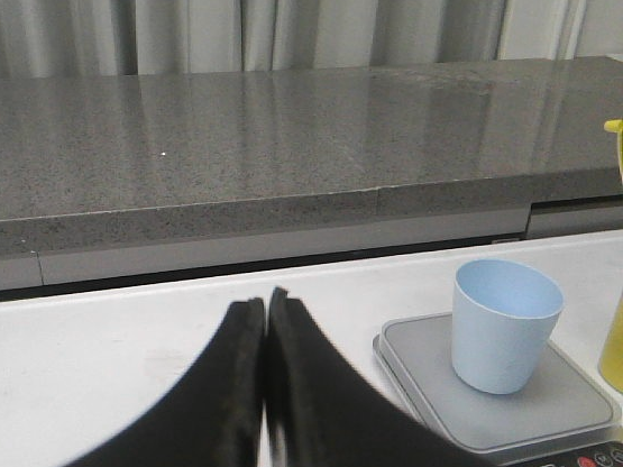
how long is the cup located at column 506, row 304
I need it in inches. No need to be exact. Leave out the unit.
4
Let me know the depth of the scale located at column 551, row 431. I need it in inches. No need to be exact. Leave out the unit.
15
